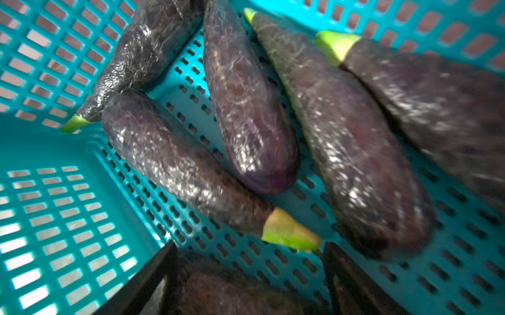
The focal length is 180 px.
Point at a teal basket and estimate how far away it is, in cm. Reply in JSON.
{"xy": [88, 219], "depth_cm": 13.6}
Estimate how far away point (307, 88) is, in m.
0.089
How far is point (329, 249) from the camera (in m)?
0.087
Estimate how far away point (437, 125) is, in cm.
7.2
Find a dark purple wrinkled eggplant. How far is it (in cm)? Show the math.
Pixel: (151, 141)
Opposite edges: (106, 104), (275, 243)
Size in the image = √((275 − 106)² + (243 − 104)²) = 219 px
True size ≈ 13.8 cm
Distance from the camera = focal length × true size ÷ size in the image = 180 × 13.8 ÷ 219 = 11.3 cm
